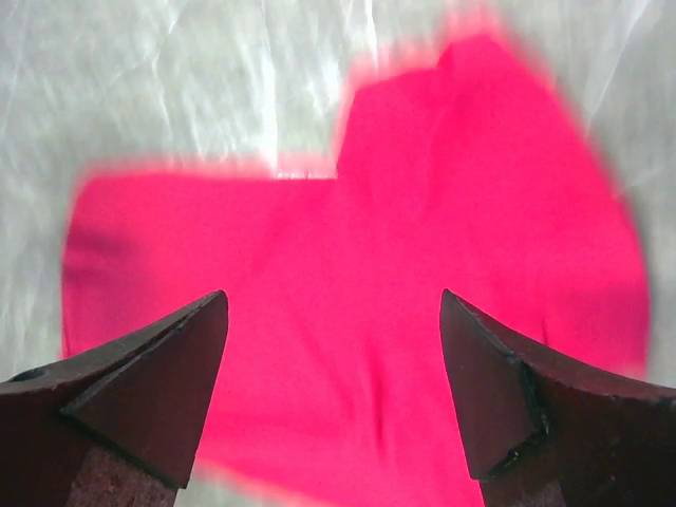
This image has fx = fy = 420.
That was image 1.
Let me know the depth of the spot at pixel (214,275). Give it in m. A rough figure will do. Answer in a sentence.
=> The camera is separated from the spot at pixel (214,275) by 0.41 m.
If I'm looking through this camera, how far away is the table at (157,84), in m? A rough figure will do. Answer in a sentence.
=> From the lens, the table at (157,84) is about 0.41 m away.
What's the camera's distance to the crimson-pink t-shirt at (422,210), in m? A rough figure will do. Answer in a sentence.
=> The camera sees the crimson-pink t-shirt at (422,210) at a depth of 0.32 m.
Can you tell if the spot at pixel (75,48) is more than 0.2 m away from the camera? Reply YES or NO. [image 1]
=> YES
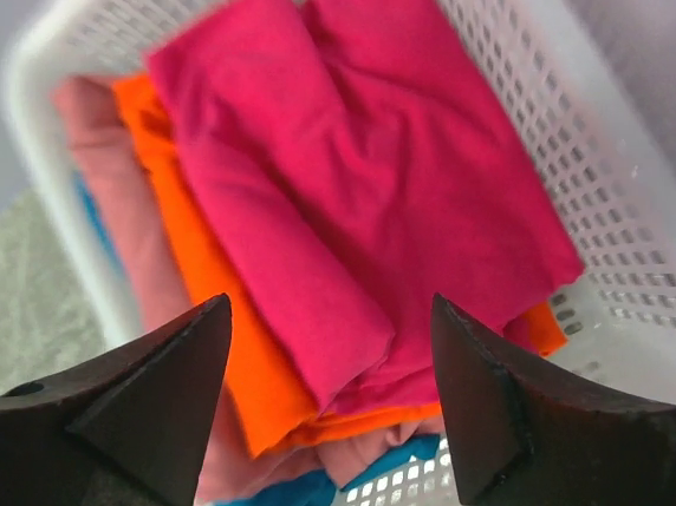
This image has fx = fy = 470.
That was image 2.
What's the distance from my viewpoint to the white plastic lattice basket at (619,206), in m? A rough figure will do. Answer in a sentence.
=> From the viewpoint of this photo, the white plastic lattice basket at (619,206) is 0.18 m away.
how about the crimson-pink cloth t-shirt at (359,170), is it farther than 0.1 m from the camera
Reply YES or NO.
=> YES
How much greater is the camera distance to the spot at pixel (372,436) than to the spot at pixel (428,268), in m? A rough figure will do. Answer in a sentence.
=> The spot at pixel (372,436) is farther from the camera than the spot at pixel (428,268) by 0.04 m.
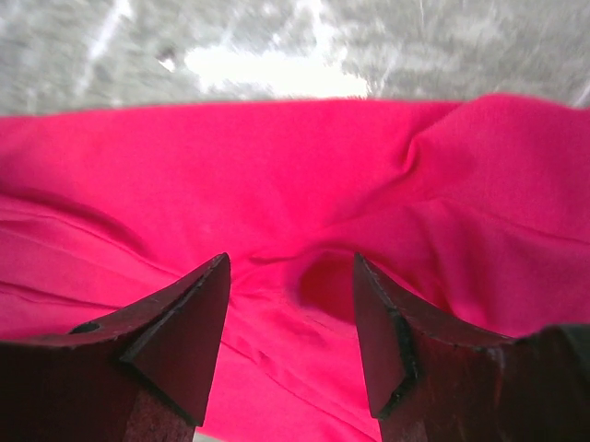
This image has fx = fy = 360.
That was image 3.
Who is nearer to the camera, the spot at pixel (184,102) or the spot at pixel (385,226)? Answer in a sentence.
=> In the depth comparison of the spot at pixel (184,102) and the spot at pixel (385,226), the closer one is the spot at pixel (385,226).
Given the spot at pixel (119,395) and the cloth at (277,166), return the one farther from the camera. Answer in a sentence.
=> Looking at the spot at pixel (119,395) and the cloth at (277,166), the one further back is the cloth at (277,166).
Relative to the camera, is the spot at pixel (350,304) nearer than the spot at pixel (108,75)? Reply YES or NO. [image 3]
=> YES
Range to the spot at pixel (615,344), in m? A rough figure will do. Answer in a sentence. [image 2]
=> The depth of the spot at pixel (615,344) is 0.24 m.
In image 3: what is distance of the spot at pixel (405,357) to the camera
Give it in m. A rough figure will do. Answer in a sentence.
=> The camera depth at the spot at pixel (405,357) is 0.07 m.
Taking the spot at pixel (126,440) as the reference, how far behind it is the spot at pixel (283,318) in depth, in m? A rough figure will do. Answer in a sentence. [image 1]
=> The spot at pixel (283,318) sits deeper in the scene than the spot at pixel (126,440), by 0.30 m.
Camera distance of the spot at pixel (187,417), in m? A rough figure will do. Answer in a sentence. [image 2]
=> From the lens, the spot at pixel (187,417) is about 0.11 m away.
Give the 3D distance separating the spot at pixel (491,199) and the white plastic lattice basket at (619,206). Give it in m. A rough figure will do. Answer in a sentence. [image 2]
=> The spot at pixel (491,199) and the white plastic lattice basket at (619,206) sit about 0.06 m from each other.
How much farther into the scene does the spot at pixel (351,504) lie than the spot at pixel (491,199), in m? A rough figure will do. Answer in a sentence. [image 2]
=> From the viewpoint, the spot at pixel (351,504) is farther than the spot at pixel (491,199) by approximately 0.03 m.
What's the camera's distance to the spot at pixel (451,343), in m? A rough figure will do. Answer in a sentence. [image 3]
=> The spot at pixel (451,343) sits 0.06 m from the camera.
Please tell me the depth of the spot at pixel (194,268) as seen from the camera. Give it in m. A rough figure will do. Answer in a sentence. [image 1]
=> From where the picture was taken, the spot at pixel (194,268) is about 0.42 m away.
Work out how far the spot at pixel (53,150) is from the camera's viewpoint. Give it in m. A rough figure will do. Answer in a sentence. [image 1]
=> In camera coordinates, the spot at pixel (53,150) has a depth of 0.49 m.
